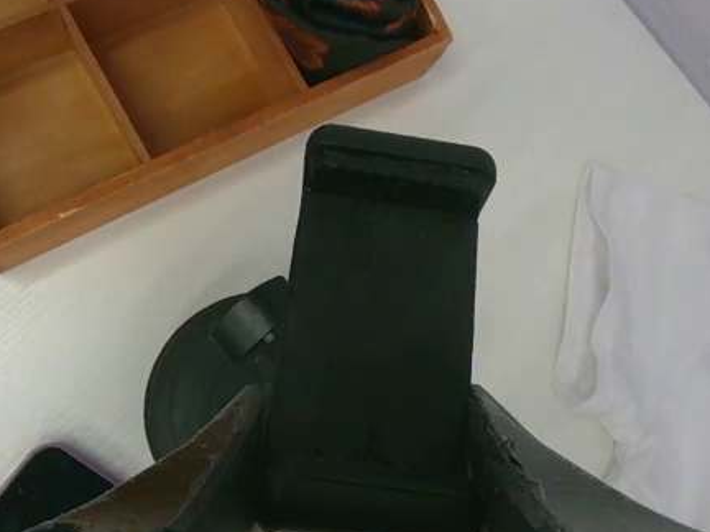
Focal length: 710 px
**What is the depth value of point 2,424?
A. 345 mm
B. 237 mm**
A

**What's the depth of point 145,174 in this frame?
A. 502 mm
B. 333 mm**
B

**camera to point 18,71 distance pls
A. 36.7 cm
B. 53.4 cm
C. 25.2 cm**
A

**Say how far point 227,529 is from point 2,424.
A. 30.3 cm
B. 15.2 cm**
A

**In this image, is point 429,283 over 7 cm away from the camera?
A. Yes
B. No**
A

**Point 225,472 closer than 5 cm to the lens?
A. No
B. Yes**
A

